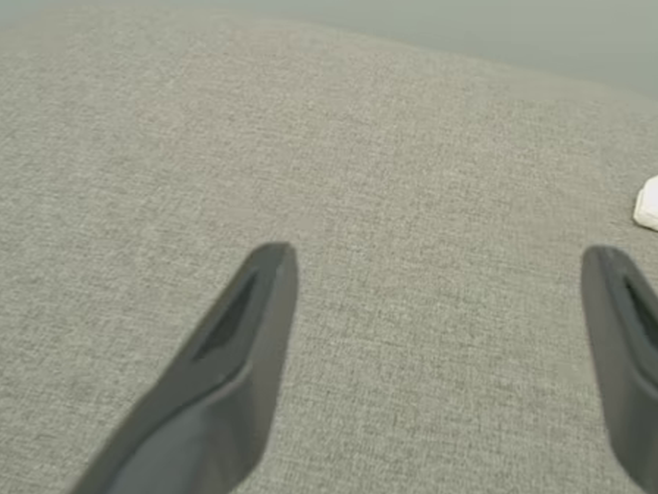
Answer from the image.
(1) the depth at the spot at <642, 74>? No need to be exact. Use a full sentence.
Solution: The camera sees the spot at <642, 74> at a depth of 734 mm.
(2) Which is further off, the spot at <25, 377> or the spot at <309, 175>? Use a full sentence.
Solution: Depth comparison of the spot at <25, 377> and the spot at <309, 175>: the farther is the spot at <309, 175>.
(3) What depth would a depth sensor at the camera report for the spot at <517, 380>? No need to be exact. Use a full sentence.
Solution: Seen from the camera, the spot at <517, 380> lies at a depth of 237 mm.
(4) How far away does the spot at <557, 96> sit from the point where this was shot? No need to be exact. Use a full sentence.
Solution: The spot at <557, 96> lies at roughly 422 mm from the camera.
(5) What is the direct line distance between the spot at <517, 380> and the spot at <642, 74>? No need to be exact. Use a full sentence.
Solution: The segment joining the spot at <517, 380> and the spot at <642, 74> has a length of 612 mm.
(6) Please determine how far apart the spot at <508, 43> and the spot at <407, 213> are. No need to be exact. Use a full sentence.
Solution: The 3D distance between the spot at <508, 43> and the spot at <407, 213> comes to 520 mm.
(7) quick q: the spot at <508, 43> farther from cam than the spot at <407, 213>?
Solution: yes
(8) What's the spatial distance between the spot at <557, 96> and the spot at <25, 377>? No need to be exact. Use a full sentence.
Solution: The estimated distance from the spot at <25, 377> to the spot at <557, 96> is 326 mm.
